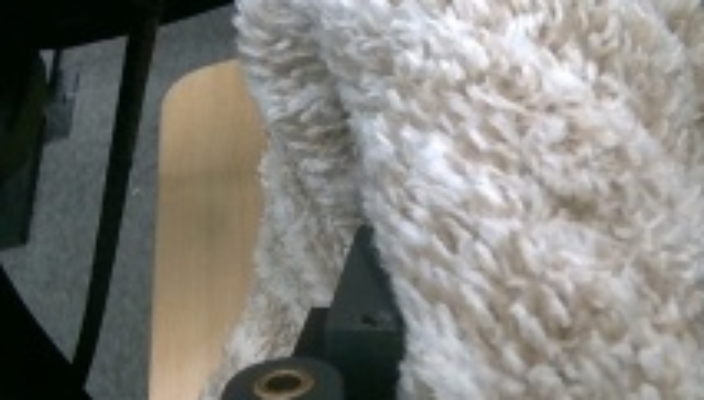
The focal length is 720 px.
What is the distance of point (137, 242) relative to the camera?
121.3 cm

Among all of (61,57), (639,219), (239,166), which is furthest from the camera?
(61,57)

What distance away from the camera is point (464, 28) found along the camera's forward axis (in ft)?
0.27

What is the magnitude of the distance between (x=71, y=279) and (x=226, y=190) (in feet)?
3.11

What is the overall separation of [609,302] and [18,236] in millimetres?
1347

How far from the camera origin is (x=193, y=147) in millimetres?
403

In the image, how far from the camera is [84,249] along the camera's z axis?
4.145 ft

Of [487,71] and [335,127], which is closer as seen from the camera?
[487,71]

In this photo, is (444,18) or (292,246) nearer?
(444,18)

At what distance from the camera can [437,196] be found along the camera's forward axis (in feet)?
0.26

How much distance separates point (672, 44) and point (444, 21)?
0.087 feet

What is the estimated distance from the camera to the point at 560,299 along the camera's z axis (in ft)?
0.23

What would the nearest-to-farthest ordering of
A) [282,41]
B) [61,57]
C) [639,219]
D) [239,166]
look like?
1. [639,219]
2. [282,41]
3. [239,166]
4. [61,57]

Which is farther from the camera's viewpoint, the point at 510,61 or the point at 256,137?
the point at 256,137

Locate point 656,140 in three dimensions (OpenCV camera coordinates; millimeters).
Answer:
(34, -7, 76)

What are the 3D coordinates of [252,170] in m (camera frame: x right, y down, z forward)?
(-0.049, -0.015, 0.382)

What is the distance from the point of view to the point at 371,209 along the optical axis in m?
0.09

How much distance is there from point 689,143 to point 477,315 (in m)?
0.03

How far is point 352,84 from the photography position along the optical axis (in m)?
0.09

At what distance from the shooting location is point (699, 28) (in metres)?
0.08

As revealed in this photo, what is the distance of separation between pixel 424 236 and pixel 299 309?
0.06m

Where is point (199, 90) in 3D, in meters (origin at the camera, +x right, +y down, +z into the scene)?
(-0.084, -0.061, 0.427)
